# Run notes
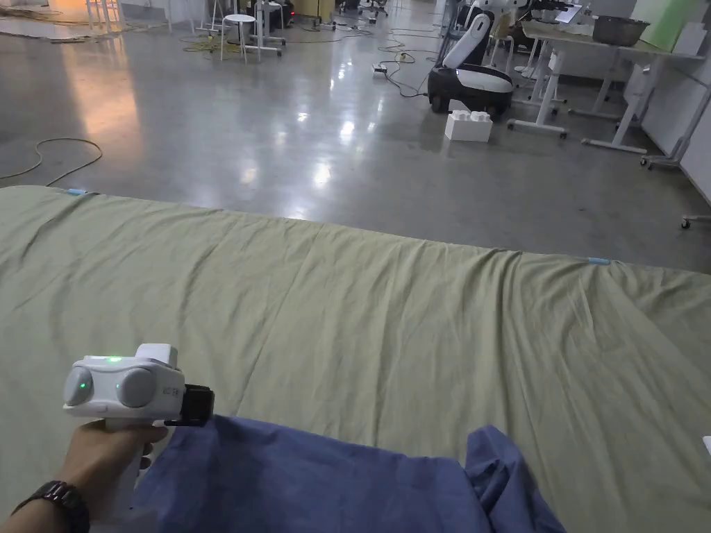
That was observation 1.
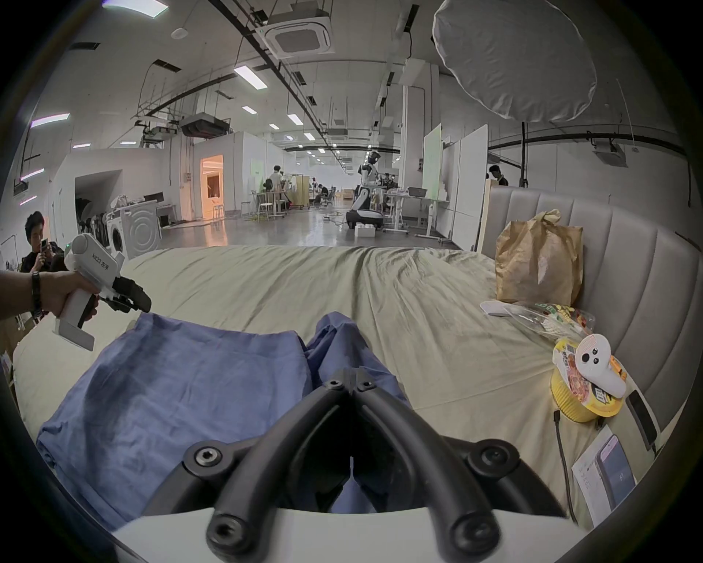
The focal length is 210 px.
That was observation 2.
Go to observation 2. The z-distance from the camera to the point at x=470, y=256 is 0.8 m.
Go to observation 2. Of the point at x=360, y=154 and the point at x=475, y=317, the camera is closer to the point at x=475, y=317.
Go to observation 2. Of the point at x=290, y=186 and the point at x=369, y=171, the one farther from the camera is the point at x=290, y=186.
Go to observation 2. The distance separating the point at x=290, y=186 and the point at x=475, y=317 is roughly 7.0 m.
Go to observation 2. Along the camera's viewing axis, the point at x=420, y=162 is 4.8 m out.
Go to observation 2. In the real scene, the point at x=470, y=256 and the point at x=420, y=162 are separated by 5.2 m, point to point.
